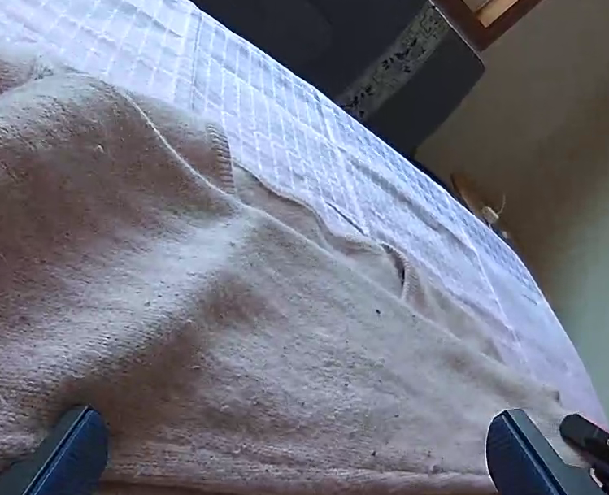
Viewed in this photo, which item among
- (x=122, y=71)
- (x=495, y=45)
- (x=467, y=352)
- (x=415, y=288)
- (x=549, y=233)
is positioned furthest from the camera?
(x=549, y=233)

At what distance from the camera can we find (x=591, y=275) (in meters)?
1.636

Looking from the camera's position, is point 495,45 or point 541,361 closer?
point 541,361

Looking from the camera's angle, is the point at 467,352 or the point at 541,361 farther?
the point at 541,361

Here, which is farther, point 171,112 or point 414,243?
point 414,243

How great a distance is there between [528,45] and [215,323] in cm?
178.3

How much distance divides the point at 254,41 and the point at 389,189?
2.507 ft

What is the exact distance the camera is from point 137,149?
0.516 ft

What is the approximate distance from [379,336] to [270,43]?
1.014 metres

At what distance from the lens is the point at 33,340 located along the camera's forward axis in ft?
0.334

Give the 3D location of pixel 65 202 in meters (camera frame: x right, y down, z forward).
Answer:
(-0.065, -0.013, 0.125)

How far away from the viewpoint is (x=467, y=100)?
1652 millimetres

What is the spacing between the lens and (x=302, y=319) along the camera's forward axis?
186 millimetres

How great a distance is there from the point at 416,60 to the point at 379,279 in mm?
1171

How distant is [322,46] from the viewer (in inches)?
44.96

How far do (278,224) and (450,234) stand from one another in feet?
1.213

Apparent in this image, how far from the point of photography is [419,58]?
130.8 cm

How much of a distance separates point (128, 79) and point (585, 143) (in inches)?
80.93

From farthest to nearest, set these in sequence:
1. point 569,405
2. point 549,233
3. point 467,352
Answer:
point 549,233 > point 569,405 > point 467,352

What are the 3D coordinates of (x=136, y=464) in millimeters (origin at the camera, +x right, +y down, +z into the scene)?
(-40, 51, 106)

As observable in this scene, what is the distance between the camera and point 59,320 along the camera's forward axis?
10.9 cm

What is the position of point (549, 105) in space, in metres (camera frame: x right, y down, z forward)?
(0.945, -0.558, 1.723)

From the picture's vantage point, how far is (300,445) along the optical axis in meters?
0.142
